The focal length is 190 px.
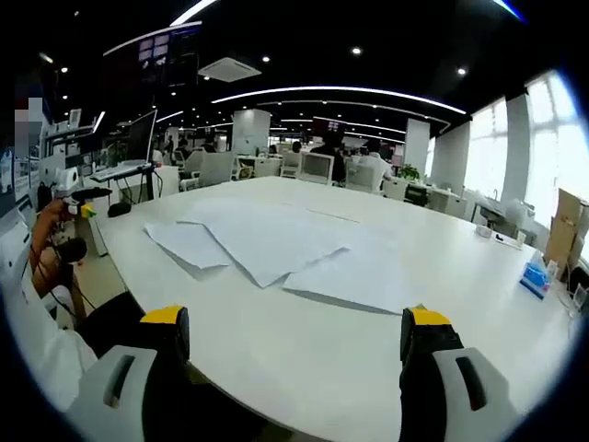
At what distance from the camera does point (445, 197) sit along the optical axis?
249.6 centimetres

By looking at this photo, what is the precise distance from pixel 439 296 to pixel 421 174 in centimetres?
579.0

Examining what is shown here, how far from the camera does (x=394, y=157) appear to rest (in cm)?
509.4

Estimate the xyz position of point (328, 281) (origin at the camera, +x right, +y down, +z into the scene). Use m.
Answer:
(0.052, 0.091, 0.294)

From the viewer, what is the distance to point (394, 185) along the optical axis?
8.943ft

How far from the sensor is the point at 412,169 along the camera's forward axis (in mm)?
2998

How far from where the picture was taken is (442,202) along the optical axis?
2616mm

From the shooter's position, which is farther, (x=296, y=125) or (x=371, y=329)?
(x=296, y=125)

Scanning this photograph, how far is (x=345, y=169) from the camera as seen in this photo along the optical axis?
2572 mm

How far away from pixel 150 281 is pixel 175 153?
493.2 cm

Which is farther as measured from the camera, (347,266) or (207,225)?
(207,225)

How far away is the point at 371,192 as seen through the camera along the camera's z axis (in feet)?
8.027

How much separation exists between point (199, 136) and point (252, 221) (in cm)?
533.9

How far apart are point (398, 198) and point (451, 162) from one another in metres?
2.974

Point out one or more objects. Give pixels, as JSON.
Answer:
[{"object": "blue tissue box", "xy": [535, 274]}]

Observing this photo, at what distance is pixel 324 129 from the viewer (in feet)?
9.589

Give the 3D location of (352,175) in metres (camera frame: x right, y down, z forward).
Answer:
(0.799, -0.676, 2.580)

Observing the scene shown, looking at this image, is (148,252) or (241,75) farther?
(241,75)
